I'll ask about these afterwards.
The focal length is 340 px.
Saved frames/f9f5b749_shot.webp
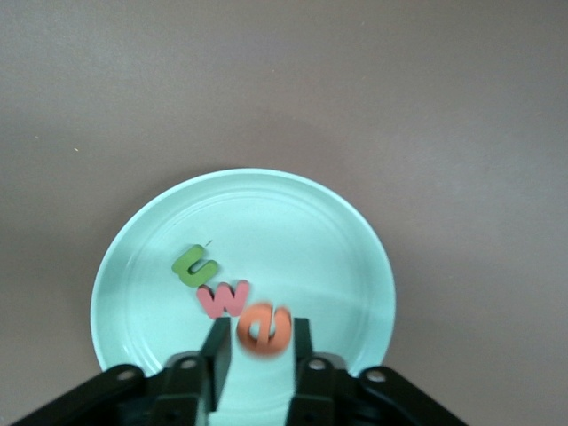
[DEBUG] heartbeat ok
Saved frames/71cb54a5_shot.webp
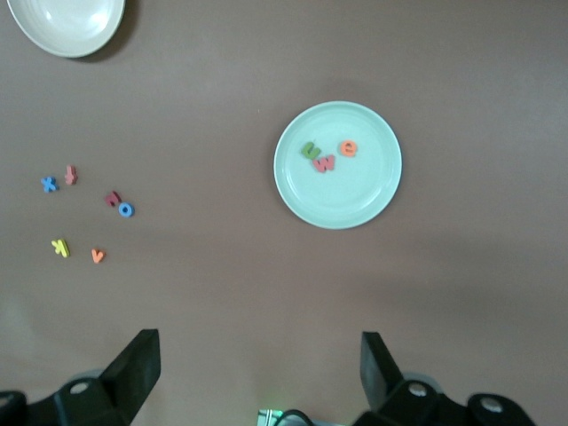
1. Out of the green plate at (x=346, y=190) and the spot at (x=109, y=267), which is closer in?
the green plate at (x=346, y=190)
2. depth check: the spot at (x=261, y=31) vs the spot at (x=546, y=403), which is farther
the spot at (x=546, y=403)
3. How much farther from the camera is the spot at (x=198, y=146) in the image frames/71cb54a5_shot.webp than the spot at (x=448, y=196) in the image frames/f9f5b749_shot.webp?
12.9 inches
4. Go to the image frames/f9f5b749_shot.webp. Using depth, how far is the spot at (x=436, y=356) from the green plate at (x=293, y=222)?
roughly 6.6 inches
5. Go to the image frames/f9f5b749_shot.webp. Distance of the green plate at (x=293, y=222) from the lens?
roughly 9.4 inches
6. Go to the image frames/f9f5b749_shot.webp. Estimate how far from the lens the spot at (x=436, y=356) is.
roughly 11.0 inches
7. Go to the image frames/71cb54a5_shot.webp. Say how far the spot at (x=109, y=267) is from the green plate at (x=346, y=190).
roughly 18.6 inches
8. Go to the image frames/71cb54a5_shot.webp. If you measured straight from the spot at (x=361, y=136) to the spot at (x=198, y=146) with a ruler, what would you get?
roughly 10.7 inches
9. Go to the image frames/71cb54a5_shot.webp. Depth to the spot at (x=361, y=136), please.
roughly 21.3 inches
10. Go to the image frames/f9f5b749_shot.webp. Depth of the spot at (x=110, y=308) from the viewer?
roughly 8.6 inches
